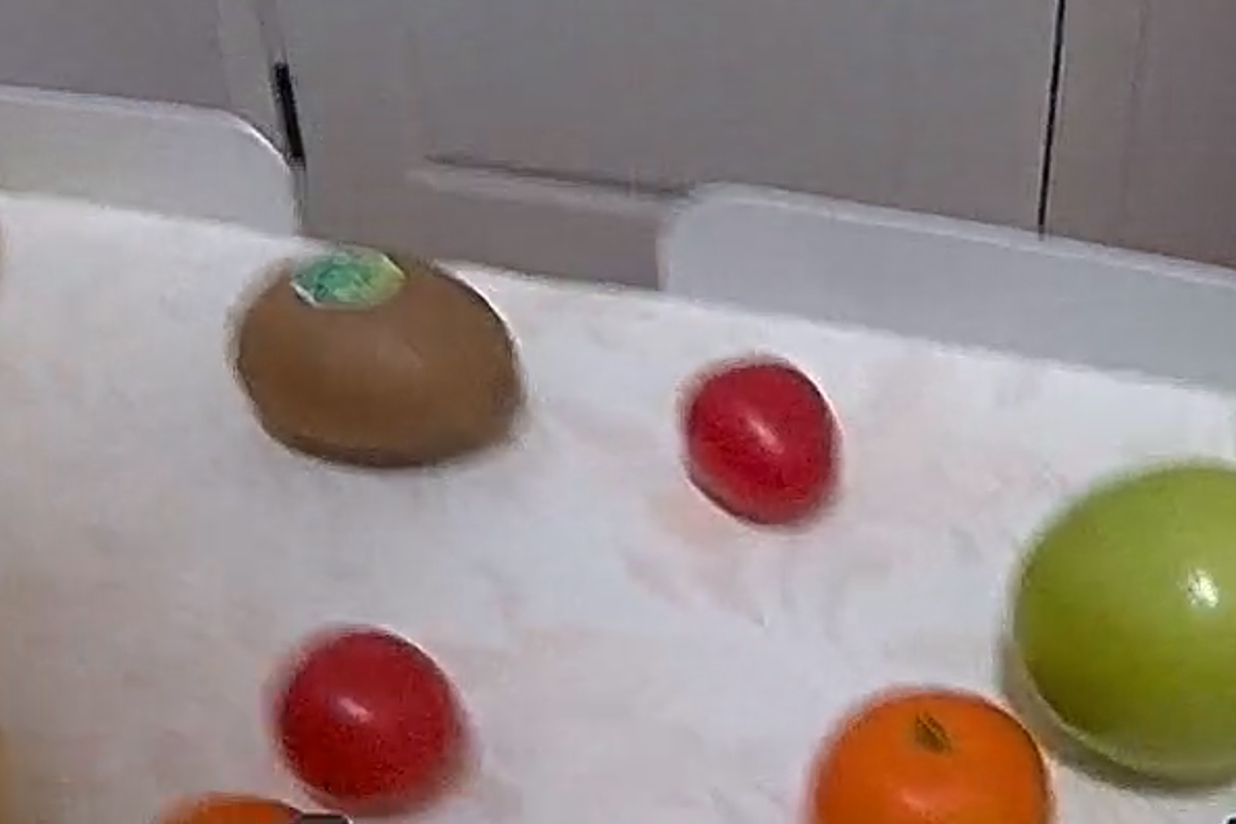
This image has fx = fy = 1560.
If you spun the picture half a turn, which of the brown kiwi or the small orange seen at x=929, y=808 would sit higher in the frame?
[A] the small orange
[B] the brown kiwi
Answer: [A]
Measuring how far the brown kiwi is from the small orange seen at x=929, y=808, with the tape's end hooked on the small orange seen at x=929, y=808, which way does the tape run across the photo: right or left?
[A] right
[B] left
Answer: [B]
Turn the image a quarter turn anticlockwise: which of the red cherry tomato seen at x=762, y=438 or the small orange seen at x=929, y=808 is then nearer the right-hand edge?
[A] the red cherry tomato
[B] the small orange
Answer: [B]
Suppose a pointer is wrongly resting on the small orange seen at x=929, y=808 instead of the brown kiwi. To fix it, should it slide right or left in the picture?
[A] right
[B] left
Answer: [B]
